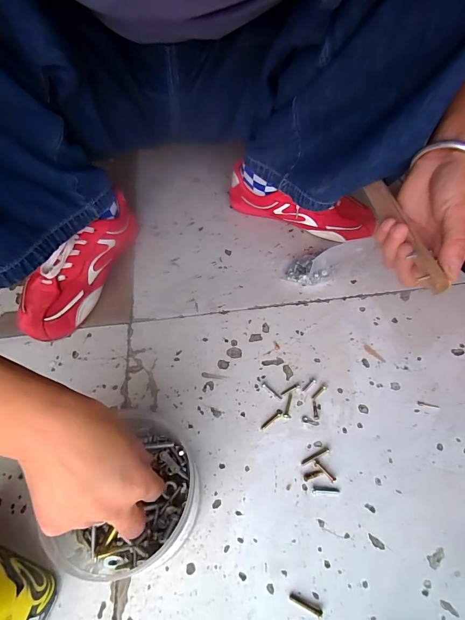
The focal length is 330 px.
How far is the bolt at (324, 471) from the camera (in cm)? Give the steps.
Edge pixels: (314, 461), (335, 481)
Actual size ~ 2.9 cm
Size in the image = sqrt((335 - 314)**2 + (481 - 461)**2) = 29 px
Distance from the camera = focal length * actual size / size in the image = 330 * 2.9 / 29 = 33.0 cm
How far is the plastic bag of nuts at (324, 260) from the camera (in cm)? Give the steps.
Edge pixels: (285, 275), (375, 248)
Actual size ~ 13.8 cm
Size in the image = sqrt((375 - 285)**2 + (275 - 248)**2) = 94 px
Distance from the camera = focal length * actual size / size in the image = 330 * 13.8 / 94 = 48.4 cm
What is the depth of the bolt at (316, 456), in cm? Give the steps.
Edge pixels: (301, 464), (328, 448)
Actual size ~ 3.3 cm
Size in the image = sqrt((328 - 301)**2 + (464 - 448)**2) = 31 px
Distance from the camera = focal length * actual size / size in the image = 330 * 3.3 / 31 = 35.1 cm
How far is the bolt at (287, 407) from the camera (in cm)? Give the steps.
Edge pixels: (289, 393), (286, 418)
Actual size ~ 2.8 cm
Size in the image = sqrt((289 - 286)**2 + (418 - 393)**2) = 25 px
Distance from the camera = focal length * actual size / size in the image = 330 * 2.8 / 25 = 37.0 cm
